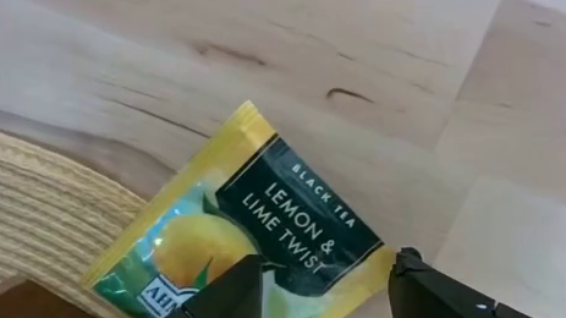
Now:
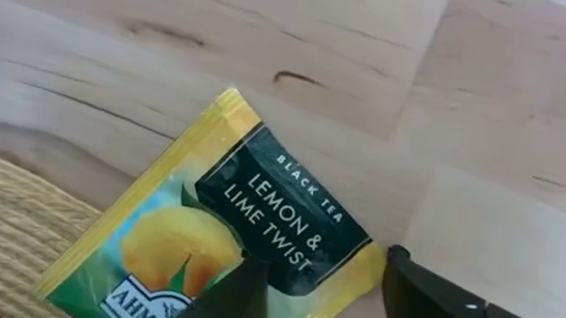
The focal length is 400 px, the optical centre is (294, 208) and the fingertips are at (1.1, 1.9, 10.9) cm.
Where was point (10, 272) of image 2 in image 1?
[85, 266]
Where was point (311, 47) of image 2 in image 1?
[361, 66]
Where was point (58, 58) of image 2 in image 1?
[133, 76]
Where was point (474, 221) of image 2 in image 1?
[511, 227]
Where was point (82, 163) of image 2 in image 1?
[152, 169]
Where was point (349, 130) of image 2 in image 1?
[394, 141]
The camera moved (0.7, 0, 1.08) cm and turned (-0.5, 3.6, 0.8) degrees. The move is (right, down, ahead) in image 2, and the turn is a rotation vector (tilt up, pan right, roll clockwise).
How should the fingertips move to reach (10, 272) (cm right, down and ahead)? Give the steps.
Match in image 1: (85, 266)
Lens distortion: small
Without the rotation = (85, 266) rotated by (0.5, -3.6, -0.8) degrees = (53, 268)
Parallax in x = 53 − 10 = 43 px
Pixels from centre = 53 − 294 = -241 px
Depth = (focal length × move right − pixels from centre × move ahead) ÷ parallax = (400 × 0.7 − (-241) × 1.08) ÷ 43 = (280 − (-260.28)) ÷ 43 = 540.28 ÷ 43 = 12.6 cm
Right of the camera ≈ -9.1 cm
Down from the camera ≈ 2.0 cm
From the fingertips = (right, down, depth) − fingertips = (-9.1, 2.0, 12.6) − (1.1, 1.9, 10.9) = (-10.2, 0.1, 1.7) cm
Would the fingertips close on that exact spot? no
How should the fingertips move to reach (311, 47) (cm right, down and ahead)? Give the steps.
Match in image 1: (361, 66)
Lens distortion: small
Without the rotation = (361, 66) rotated by (0.5, -3.6, -0.8) degrees = (334, 63)
Parallax in x = 334 − 311 = 23 px
Pixels from centre = 334 − 294 = 40 px
Depth = (focal length × move right − pixels from centre × move ahead) ÷ parallax = (400 × 0.7 − 40 × 1.08) ÷ 23 = (280 − 43.2) ÷ 23 = 236.8 ÷ 23 = 10.3 cm
Right of the camera = (x − centre x) × depth ÷ focal length = (311 − 294) × 10.3 ÷ 400 = 0.4 cm
Down from the camera = (y − centre y) × depth ÷ focal length = (47 − 208) × 10.3 ÷ 400 = -4.1 cm
From the fingertips = (right, down, depth) − fingertips = (0.4, -4.1, 10.3) − (1.1, 1.9, 10.9) = (-0.7, -6.0, -0.6) cm
Would the fingertips close on that exact spot? no
